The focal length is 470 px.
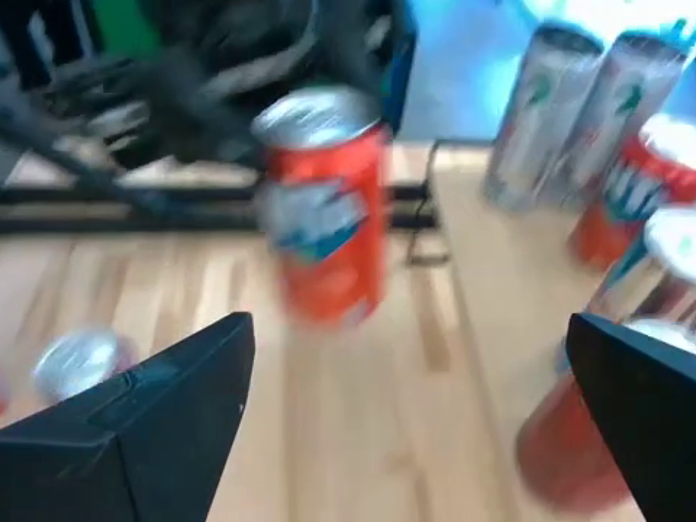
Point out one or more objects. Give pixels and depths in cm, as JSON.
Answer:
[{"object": "held can", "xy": [331, 203], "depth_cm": 21.9}]

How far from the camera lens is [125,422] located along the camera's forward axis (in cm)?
6.2

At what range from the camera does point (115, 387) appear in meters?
0.072

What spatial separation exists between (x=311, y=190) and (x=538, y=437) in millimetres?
183

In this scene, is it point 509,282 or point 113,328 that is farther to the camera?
point 113,328

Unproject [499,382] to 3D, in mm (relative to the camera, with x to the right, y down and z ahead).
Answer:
(106, 84, 322)

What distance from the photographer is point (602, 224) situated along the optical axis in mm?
359

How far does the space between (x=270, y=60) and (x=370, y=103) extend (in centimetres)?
6.9

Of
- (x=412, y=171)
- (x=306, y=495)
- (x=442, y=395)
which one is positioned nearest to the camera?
(x=306, y=495)

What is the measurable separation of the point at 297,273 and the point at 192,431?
0.172m

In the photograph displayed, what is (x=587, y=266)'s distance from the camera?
0.388 metres

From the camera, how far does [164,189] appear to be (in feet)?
2.037

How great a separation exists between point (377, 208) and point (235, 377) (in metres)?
0.158

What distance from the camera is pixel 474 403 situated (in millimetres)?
463

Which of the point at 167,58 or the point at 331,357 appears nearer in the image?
the point at 167,58

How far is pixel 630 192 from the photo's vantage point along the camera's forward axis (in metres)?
0.326

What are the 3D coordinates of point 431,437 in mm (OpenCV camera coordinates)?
(79, 166, 441)

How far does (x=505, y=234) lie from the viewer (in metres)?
0.416
